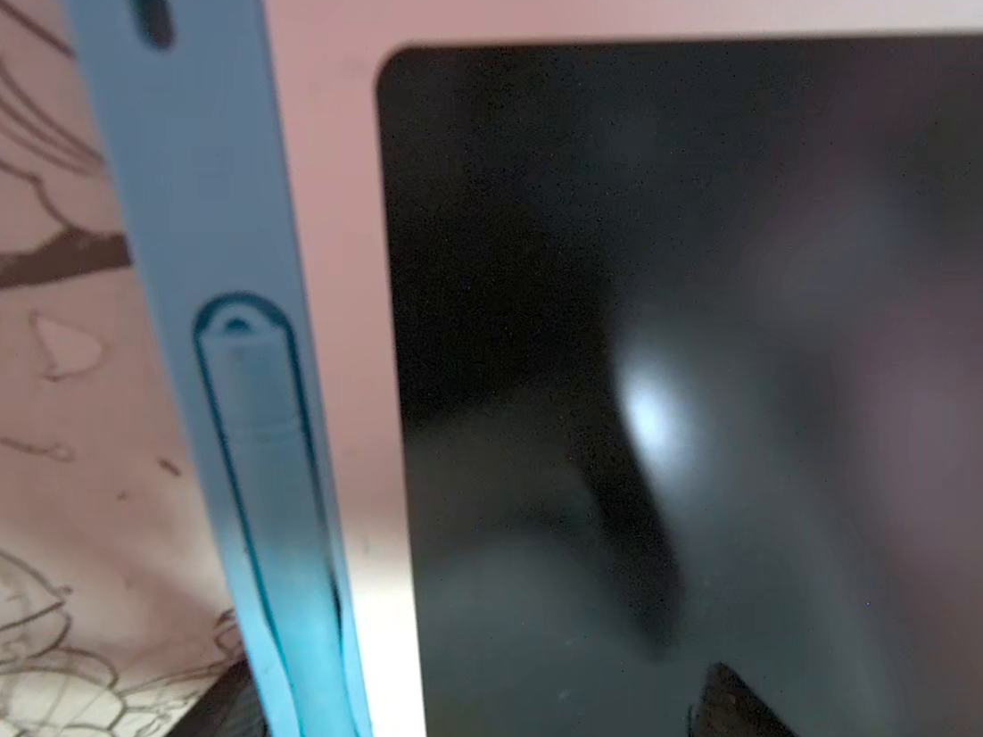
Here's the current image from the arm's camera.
the stylus z-depth (centimetres): 6.1
offset from gripper axis to the drawing tablet (centimetres; count right and down as positive): (3.0, -6.6)
the stylus L-R distance from jaws (centimetres; positive means right): -2.5
